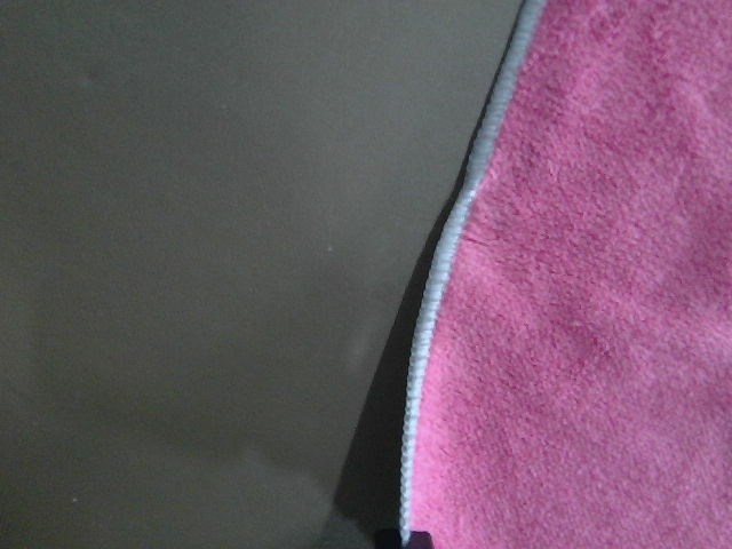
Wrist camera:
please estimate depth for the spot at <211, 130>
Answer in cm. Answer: 16.4
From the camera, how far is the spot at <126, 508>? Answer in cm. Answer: 16.9
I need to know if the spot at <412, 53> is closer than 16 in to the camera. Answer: Yes
